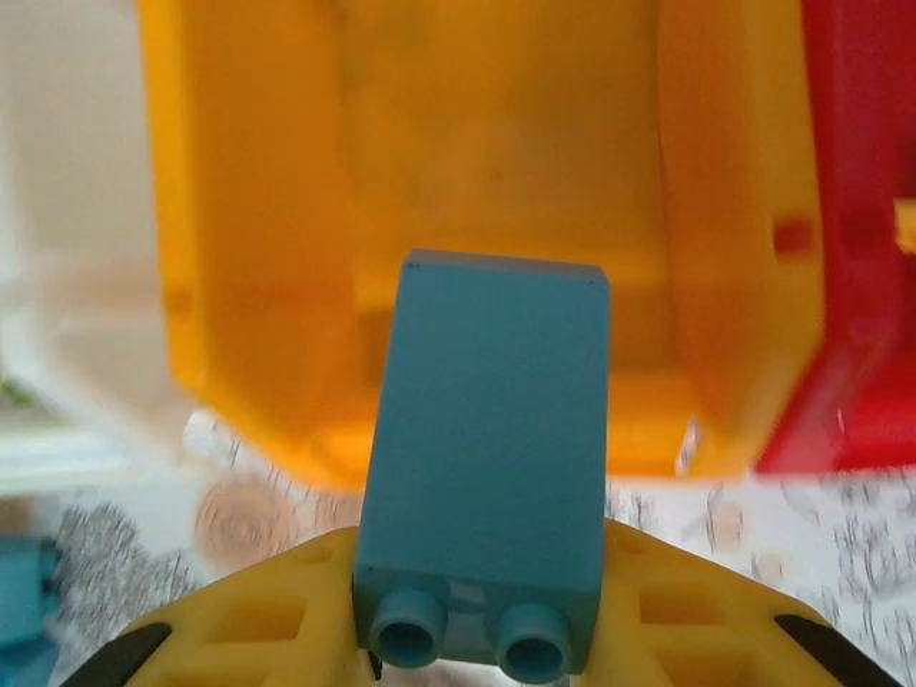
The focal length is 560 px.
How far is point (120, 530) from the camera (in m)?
0.209
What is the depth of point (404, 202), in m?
0.177
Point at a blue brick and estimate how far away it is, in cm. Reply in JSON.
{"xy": [39, 661], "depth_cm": 21.1}
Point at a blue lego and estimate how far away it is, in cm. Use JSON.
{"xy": [478, 568], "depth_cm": 6.7}
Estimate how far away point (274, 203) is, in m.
0.134
